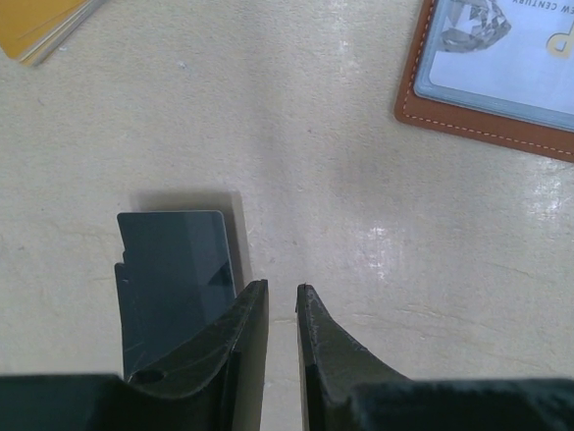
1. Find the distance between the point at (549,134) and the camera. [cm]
15.9 cm or so.
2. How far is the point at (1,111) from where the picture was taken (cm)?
Approximately 21.2 cm.
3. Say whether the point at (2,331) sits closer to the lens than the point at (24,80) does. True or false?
False.
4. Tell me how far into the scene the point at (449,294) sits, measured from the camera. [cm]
About 19.8 cm from the camera.
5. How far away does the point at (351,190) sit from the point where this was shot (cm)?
18.9 cm, roughly.
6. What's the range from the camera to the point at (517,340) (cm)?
Its depth is about 19.9 cm.
